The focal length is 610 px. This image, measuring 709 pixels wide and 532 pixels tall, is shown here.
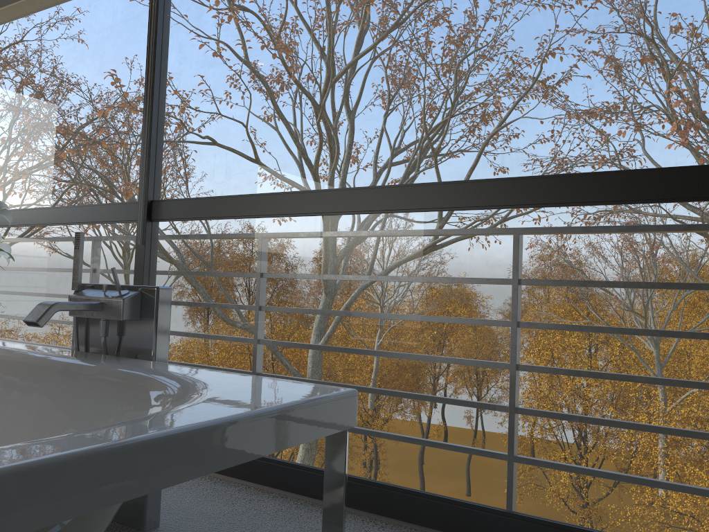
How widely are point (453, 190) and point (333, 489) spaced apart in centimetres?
98

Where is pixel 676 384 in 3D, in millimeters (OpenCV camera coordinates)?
(2357, 913, 4489)

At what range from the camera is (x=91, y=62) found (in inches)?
192

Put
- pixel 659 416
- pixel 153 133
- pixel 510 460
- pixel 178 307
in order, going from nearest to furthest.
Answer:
pixel 153 133, pixel 178 307, pixel 510 460, pixel 659 416

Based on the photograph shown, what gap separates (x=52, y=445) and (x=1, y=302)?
16.1 feet

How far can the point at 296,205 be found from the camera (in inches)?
88.6

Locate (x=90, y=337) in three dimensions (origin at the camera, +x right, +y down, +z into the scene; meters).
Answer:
(-0.85, 0.25, 1.97)

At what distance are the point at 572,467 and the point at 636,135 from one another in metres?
2.56

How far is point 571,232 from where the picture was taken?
4802 millimetres

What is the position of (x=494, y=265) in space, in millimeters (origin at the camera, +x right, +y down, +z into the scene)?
(759, 32, 3341)

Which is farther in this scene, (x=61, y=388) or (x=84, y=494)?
(x=61, y=388)

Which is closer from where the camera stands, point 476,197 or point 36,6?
point 476,197

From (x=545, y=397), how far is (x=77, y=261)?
51.8 m

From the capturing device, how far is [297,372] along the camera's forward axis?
1409 centimetres

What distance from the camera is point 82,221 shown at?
2.91 m

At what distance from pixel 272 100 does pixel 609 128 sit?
995cm

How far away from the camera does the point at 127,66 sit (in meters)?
4.62

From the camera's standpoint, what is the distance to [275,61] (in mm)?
4019

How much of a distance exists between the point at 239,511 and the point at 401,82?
52.3 ft

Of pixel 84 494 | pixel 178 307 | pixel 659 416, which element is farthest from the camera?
pixel 659 416

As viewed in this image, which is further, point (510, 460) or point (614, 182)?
point (510, 460)

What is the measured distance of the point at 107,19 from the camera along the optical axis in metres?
4.88

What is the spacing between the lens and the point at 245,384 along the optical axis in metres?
1.39
